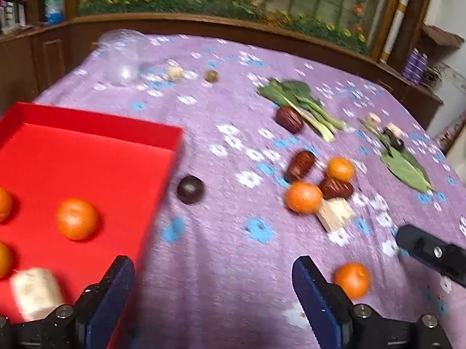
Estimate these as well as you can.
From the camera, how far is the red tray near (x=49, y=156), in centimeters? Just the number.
24.3

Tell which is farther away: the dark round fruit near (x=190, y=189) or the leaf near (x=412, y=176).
leaf

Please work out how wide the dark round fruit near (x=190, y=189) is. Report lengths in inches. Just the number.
1.0

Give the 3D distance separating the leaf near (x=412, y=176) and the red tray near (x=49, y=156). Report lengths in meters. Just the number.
0.526

